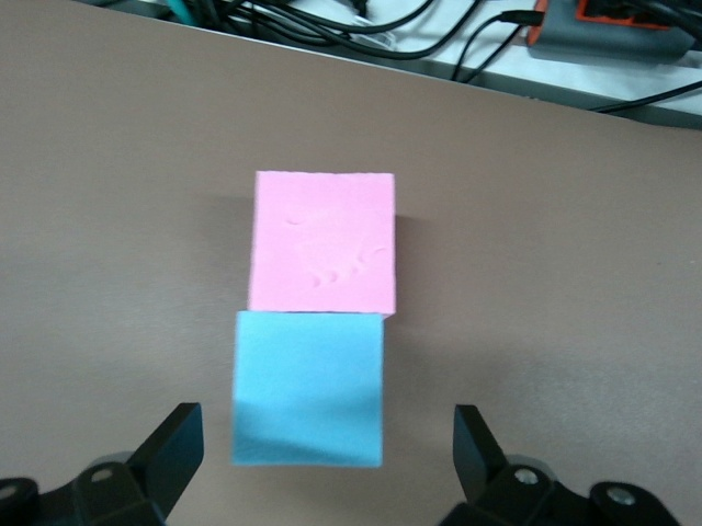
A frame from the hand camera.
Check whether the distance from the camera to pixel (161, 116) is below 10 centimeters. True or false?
False

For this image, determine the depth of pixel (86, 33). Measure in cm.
26.4

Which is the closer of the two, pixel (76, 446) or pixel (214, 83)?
pixel (76, 446)

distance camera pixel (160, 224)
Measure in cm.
24.2

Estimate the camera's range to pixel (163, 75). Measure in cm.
26.0

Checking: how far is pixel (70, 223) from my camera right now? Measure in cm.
24.0

